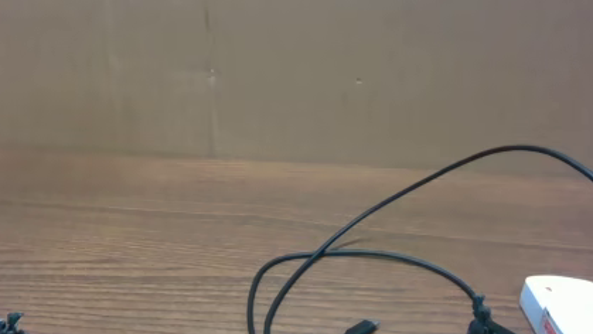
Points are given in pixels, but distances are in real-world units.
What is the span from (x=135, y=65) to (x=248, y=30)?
0.166 metres

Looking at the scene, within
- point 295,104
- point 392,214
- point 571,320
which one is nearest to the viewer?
point 571,320

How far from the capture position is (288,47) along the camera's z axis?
1.925 feet

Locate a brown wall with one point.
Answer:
(218, 33)

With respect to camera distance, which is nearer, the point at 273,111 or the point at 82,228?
the point at 82,228

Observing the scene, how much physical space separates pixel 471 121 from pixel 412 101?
7.7 cm

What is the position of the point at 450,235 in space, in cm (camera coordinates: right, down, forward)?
(15.4, 6.9, 48.4)

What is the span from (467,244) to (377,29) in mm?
271

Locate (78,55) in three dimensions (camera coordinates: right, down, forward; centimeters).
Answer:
(-30.5, -15.6, 61.2)

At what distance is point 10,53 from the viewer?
2.029 ft

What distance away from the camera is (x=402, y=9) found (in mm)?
559

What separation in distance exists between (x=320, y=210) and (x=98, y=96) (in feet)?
1.190

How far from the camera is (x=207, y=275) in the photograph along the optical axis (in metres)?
0.408

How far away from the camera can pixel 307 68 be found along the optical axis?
0.595 metres

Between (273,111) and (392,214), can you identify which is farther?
(273,111)

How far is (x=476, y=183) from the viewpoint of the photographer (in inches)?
23.38

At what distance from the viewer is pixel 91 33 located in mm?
599

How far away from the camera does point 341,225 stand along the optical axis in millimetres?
494
